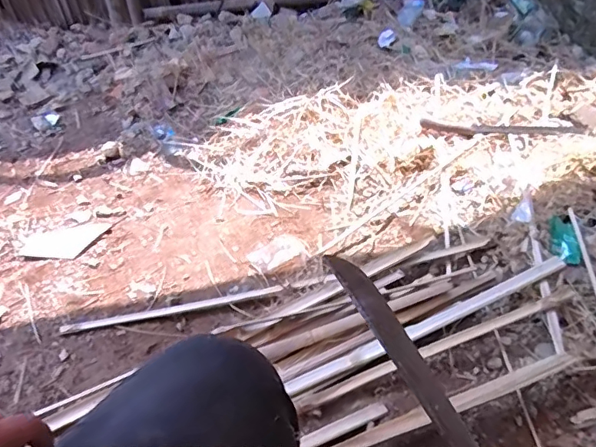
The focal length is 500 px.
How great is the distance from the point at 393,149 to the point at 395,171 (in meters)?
0.065

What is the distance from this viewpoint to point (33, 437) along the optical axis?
1.257ft

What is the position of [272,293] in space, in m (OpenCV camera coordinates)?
(-0.052, 0.142, 1.016)

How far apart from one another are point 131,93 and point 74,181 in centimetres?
43.3

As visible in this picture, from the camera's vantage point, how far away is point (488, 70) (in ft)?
5.090

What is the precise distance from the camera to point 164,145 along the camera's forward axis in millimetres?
1458

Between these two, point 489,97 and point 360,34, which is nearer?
point 489,97

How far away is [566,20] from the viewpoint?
169.7cm

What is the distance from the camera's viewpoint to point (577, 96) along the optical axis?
139.1cm

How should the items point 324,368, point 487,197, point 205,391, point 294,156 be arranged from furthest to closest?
1. point 294,156
2. point 487,197
3. point 324,368
4. point 205,391

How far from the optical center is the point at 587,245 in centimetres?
99.8

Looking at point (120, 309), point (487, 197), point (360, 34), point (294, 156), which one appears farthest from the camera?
point (360, 34)

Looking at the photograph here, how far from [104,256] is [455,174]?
84.5cm

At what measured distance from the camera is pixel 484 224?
3.644 ft

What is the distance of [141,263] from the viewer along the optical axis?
3.686ft

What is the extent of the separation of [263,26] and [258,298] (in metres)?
1.272

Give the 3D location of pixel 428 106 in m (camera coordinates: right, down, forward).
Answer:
(0.358, -0.321, 1.376)

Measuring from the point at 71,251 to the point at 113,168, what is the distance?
1.071 ft

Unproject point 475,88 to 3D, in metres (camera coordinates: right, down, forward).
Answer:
(0.511, -0.389, 1.451)

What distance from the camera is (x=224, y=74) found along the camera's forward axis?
173.6 cm

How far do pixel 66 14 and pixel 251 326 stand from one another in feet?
5.262

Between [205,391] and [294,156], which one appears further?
[294,156]

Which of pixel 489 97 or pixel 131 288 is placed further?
pixel 489 97
